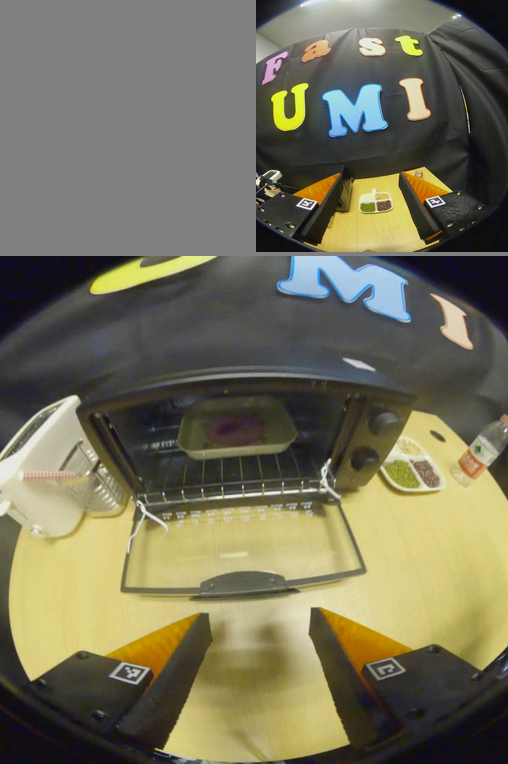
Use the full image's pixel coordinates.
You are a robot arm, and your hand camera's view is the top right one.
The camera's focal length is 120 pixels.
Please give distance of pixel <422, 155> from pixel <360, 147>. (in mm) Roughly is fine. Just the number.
421

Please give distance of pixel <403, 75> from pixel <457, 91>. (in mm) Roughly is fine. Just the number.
469

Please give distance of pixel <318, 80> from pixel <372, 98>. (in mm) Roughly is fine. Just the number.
370

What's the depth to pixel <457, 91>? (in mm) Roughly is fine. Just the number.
711

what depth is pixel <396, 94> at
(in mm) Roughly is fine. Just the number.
658

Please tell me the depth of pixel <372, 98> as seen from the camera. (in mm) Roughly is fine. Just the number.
633

